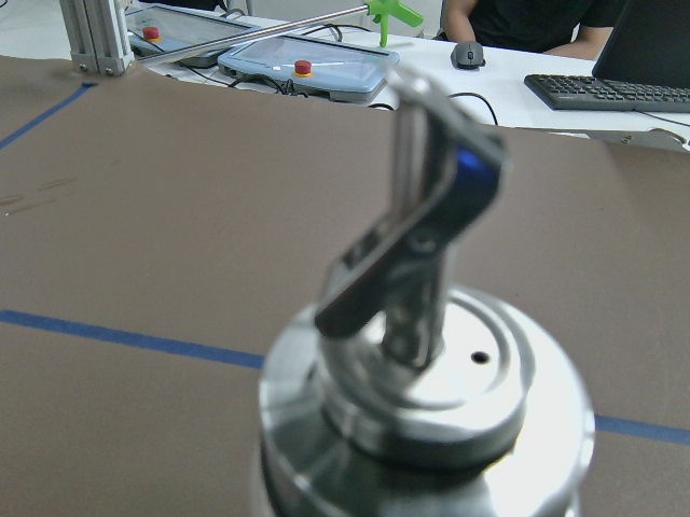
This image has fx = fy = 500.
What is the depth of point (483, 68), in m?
1.06
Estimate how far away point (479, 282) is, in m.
0.38
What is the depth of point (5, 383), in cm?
27.7
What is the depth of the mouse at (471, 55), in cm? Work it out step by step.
Actual size: about 6.7 cm
Opposite edges: (451, 55), (483, 55)
Size in the image = 483 - 451 = 32 px
Distance = focal length * actual size / size in the image = 500 * 6.7 / 32 = 104.7 cm
